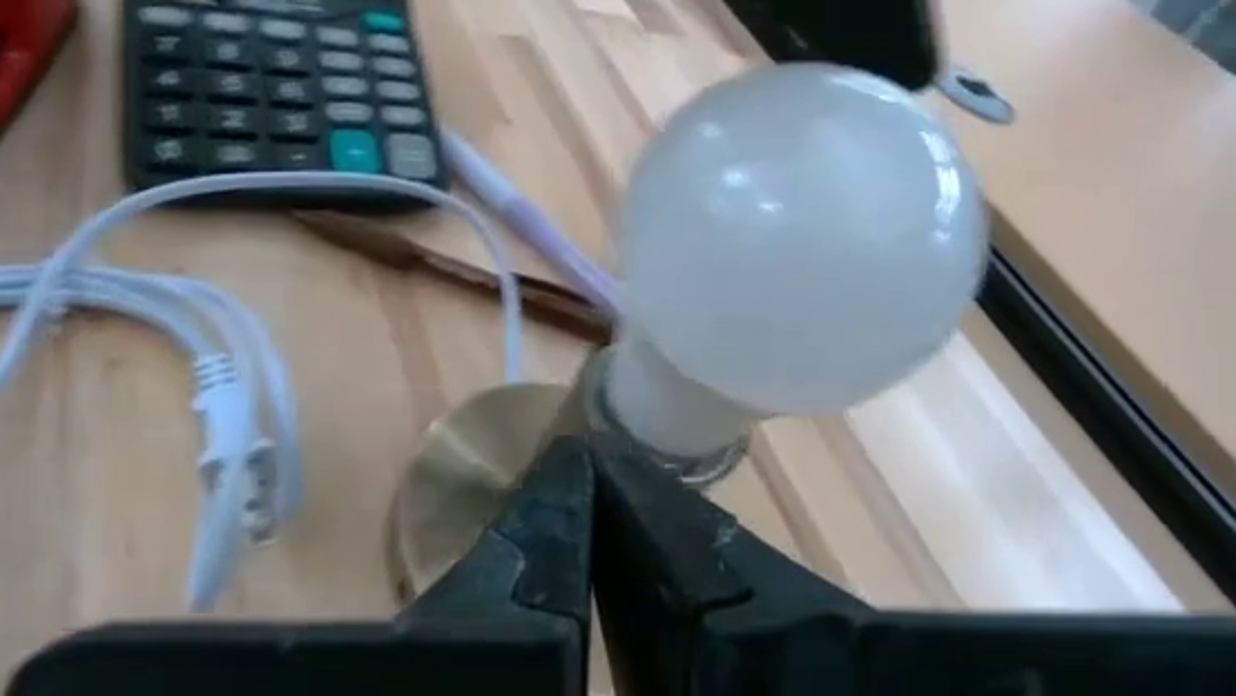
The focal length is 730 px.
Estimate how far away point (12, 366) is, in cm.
20.2
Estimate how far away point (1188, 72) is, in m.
0.814
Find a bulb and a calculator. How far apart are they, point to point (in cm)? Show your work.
Bulb: at (806, 224), depth ~ 11.1 cm
Calculator: at (271, 79), depth ~ 28.1 cm
Difference in the image plane ~ 16.5 cm
Depth difference = 28.1 - 11.1 = 17.0 cm
Distance = sqrt(difference in the image plane**2 + depth difference**2) = sqrt(16.5**2 + 17.0**2) = 23.7 cm
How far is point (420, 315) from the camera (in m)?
0.260
